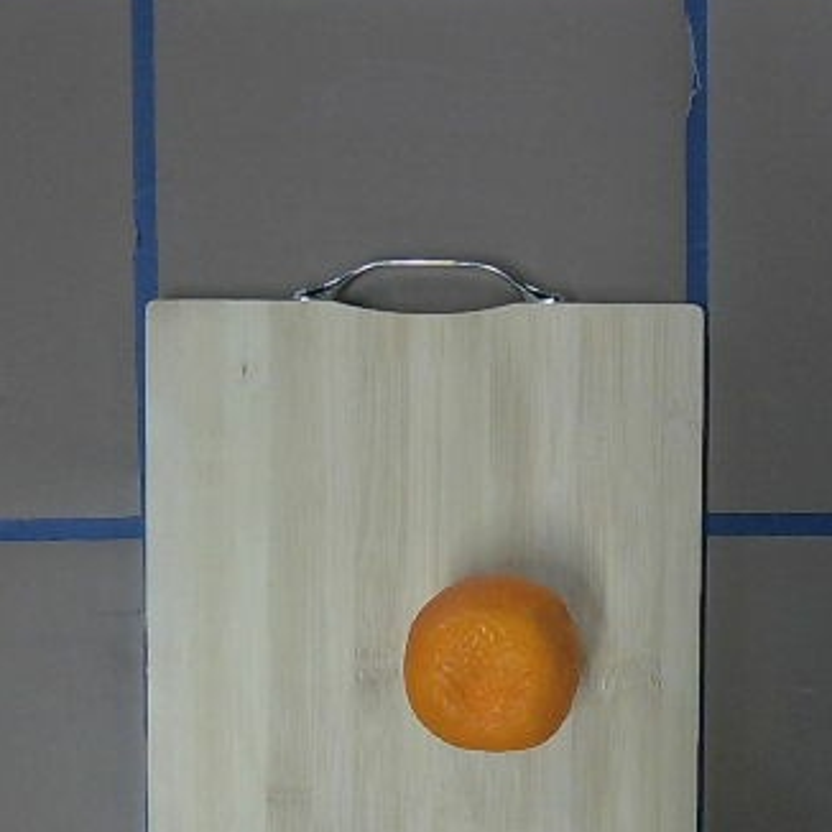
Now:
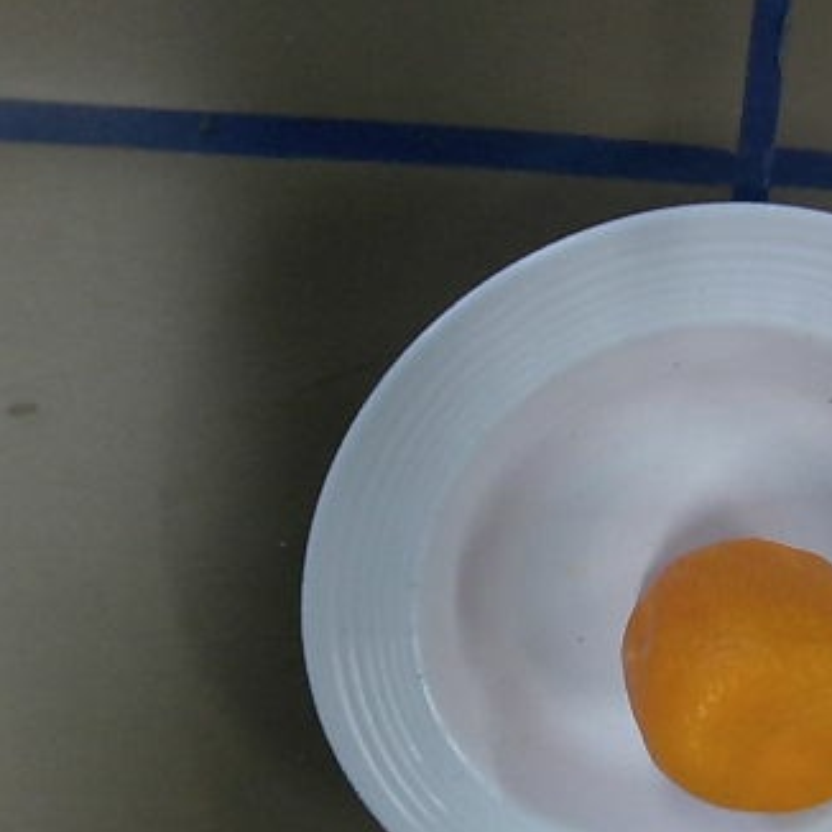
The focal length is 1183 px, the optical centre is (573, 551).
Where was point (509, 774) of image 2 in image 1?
out of view
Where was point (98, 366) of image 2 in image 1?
out of view
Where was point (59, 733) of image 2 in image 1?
out of view
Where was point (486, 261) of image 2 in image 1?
out of view
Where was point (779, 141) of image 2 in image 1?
out of view
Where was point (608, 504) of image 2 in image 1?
out of view
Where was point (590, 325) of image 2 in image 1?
out of view
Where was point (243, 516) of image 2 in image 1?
out of view
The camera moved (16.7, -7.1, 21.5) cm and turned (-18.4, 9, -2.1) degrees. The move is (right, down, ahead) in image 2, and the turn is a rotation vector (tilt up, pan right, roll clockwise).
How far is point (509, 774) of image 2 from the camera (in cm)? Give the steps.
Same point in image 1: out of view, so can't triangulate
Depth ≈ 34.8 cm
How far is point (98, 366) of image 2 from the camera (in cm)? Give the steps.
Same point in image 1: out of view, so can't triangulate
Depth ≈ 31.1 cm
